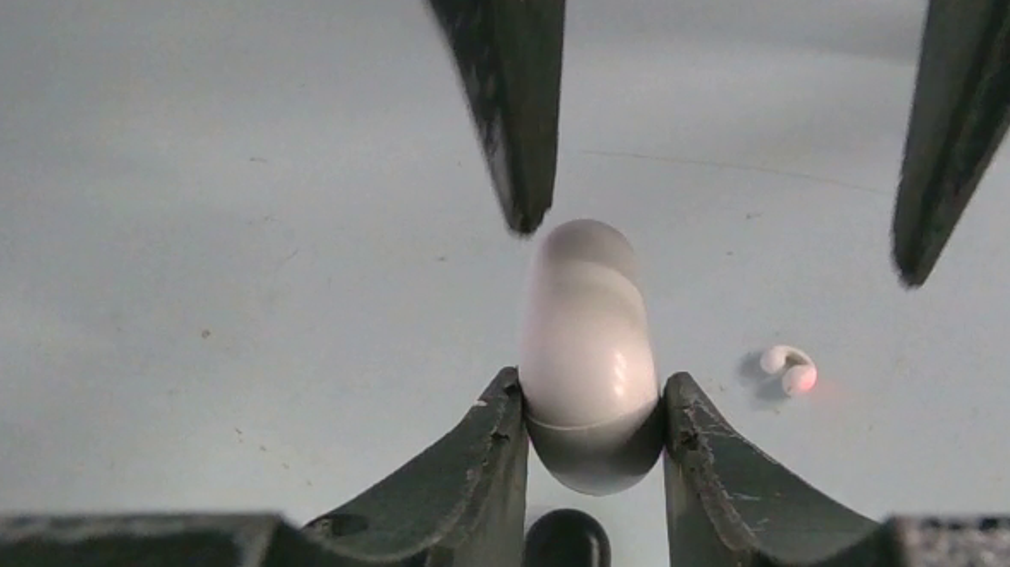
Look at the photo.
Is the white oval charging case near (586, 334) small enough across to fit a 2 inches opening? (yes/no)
Yes.
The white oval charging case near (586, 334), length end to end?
Looks like 2.1 inches.
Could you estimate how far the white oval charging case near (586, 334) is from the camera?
About 5.0 inches.
